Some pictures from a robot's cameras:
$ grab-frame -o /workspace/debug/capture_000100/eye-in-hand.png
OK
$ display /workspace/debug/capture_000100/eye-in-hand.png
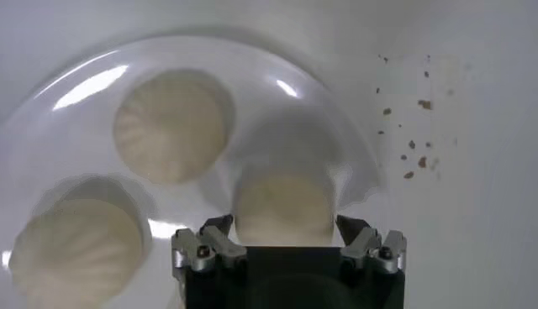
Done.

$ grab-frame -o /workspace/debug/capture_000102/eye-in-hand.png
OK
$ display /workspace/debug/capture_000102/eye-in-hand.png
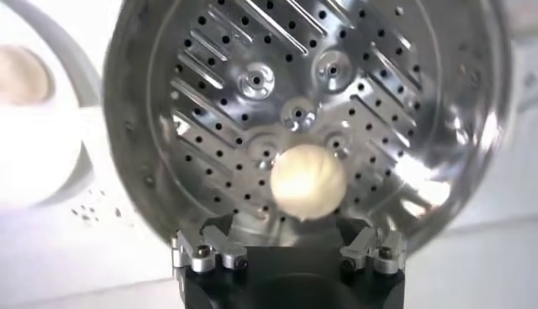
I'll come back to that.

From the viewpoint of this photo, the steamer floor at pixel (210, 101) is 259 mm away.
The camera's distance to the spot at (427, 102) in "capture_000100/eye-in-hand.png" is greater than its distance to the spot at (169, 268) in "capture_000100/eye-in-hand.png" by 41 mm.
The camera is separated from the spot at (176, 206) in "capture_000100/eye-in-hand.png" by 227 mm.
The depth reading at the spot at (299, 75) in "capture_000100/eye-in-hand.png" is 222 mm.
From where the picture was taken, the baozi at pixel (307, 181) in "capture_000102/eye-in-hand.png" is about 249 mm away.
